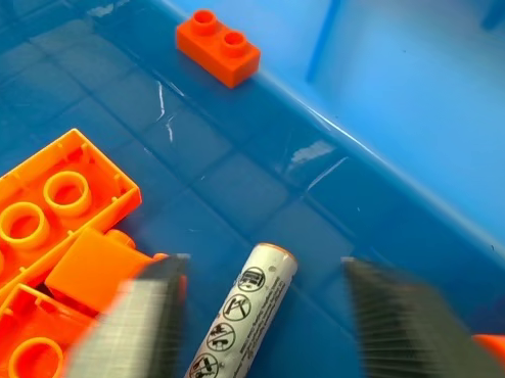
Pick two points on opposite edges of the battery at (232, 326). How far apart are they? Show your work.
True size ~ 1.4 cm
Opposite edges: (215, 318), (261, 341)
Size in pixels = sqrt((261 - 215)**2 + (341 - 318)**2) = 51 px
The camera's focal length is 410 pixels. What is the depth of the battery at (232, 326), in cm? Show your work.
Depth = focal length * true size / size in pixels = 410 * 1.4 / 51 = 11.3 cm
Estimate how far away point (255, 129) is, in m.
0.157
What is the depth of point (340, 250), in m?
0.135
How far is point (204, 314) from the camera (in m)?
0.123
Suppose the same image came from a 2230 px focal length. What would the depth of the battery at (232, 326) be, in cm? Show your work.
Depth = focal length * true size / size in pixels = 2230 * 1.4 / 51 = 61.2 cm
